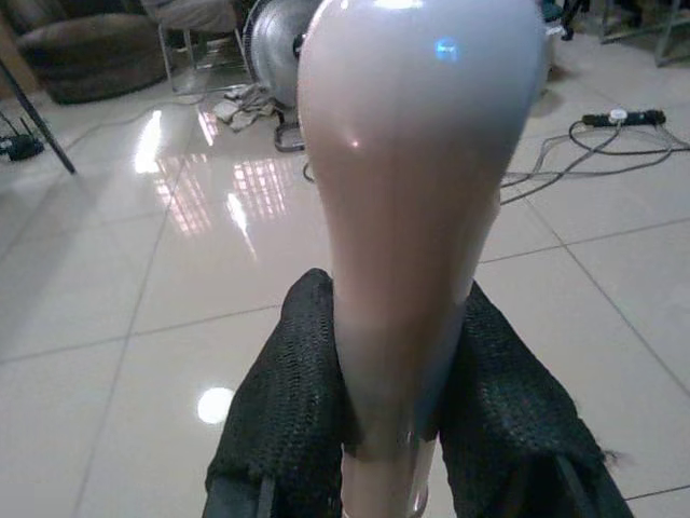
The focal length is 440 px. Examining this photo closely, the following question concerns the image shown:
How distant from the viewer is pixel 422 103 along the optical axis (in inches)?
2.52

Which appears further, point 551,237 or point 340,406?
point 551,237

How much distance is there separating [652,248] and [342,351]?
1106 mm

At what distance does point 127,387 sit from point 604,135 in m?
1.429

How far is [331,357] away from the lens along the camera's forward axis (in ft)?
0.212

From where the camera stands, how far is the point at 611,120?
1325 mm

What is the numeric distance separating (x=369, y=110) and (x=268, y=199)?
1.289 m

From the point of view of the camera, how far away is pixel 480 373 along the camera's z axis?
6.3 centimetres

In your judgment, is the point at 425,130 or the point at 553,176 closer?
the point at 425,130

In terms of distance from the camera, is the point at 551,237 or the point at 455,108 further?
the point at 551,237

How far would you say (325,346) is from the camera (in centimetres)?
6.5

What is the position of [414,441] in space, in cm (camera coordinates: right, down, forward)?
(1.1, 3.1, 7.5)

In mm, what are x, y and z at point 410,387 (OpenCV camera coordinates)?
(9, 19, 64)

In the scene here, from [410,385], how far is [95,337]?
1111mm

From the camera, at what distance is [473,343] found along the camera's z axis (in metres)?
0.068

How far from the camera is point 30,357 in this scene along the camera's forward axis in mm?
979

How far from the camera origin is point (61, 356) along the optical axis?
96.8cm
